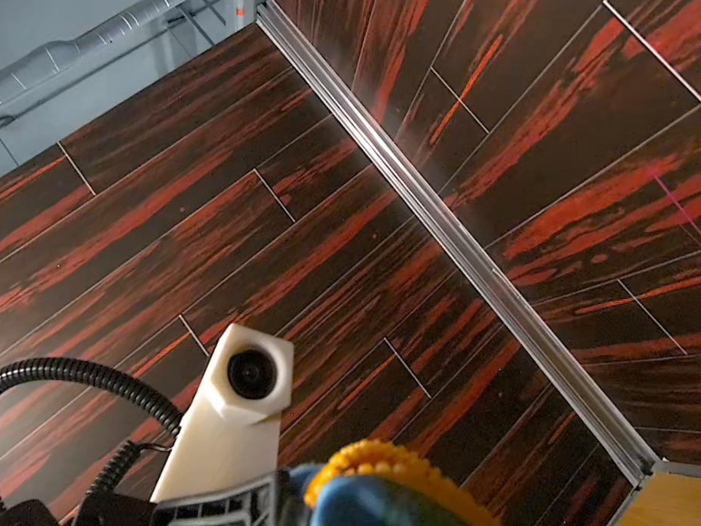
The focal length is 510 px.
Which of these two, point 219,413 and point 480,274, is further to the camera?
point 480,274

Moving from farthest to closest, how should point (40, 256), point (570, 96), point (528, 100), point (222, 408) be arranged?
point (40, 256), point (528, 100), point (570, 96), point (222, 408)

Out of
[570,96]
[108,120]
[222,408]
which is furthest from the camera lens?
[108,120]

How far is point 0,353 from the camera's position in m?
0.71

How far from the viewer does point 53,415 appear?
705mm

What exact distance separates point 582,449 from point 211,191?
2.323ft

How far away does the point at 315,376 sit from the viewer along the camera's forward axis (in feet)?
2.62

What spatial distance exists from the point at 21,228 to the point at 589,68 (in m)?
0.79

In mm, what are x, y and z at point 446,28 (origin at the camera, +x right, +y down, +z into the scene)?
(113, -265, 611)

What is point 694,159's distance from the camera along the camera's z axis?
477 mm

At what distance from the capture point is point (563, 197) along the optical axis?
25.14 inches

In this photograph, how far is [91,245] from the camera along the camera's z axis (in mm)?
771

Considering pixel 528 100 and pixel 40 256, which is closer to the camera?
pixel 528 100

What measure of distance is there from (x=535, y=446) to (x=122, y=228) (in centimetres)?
72.2

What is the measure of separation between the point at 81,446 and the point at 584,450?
75.7 centimetres

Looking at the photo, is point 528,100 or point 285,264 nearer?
point 528,100

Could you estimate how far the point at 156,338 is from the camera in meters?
0.76

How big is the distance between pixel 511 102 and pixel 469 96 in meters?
0.06

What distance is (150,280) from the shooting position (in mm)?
778

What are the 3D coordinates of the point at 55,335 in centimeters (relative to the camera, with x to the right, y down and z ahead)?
(-43.3, 9.8, 73.0)

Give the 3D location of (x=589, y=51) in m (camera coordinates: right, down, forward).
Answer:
(0.222, -0.187, 0.486)

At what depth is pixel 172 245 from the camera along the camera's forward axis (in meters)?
0.80

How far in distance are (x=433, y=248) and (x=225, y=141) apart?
0.40 meters
